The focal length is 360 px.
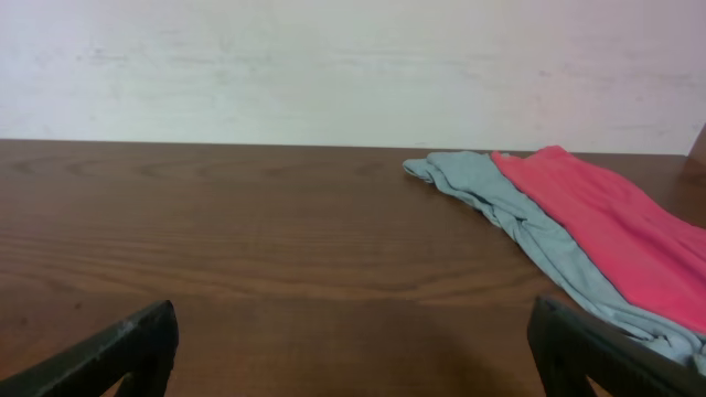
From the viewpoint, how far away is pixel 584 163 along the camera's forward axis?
21.62 inches

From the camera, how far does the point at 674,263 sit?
34.1 centimetres

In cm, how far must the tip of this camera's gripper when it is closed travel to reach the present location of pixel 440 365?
20.5

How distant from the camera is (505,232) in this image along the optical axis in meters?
0.41

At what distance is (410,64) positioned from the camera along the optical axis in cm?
55.2

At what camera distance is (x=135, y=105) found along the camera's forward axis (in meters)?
0.59

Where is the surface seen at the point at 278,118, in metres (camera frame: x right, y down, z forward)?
(-0.119, -0.131, 0.601)

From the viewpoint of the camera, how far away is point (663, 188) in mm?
505

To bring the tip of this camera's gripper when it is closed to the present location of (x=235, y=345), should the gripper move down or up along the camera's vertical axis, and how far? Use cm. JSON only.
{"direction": "down", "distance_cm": 8.1}

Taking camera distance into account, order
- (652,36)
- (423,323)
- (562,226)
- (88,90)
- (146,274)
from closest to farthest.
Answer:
(423,323), (146,274), (562,226), (652,36), (88,90)

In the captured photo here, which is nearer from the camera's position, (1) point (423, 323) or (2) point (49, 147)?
(1) point (423, 323)

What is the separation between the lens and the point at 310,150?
60.4cm

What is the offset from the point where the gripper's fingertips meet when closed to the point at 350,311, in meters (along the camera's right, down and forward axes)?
(0.001, 0.064, 0.214)

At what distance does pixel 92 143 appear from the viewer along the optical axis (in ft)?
2.02

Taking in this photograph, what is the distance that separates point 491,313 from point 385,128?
373 millimetres

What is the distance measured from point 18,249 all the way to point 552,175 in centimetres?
65.9

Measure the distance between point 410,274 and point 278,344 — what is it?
0.14 meters

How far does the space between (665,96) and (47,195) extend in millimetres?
919

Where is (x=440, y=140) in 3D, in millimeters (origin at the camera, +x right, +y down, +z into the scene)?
(156, -97, 614)

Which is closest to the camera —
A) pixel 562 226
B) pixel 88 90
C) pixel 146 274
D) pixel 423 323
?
pixel 423 323

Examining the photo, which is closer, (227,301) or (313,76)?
(227,301)

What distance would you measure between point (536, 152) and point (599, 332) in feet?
1.91

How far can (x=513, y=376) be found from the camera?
259mm

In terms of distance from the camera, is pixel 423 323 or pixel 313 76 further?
pixel 313 76

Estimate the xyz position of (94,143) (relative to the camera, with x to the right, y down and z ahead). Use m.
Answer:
(-0.444, -0.092, 0.616)

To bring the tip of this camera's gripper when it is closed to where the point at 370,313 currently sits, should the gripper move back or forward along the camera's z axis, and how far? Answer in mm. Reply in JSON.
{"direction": "forward", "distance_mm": 212}

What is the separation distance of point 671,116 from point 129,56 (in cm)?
87.5
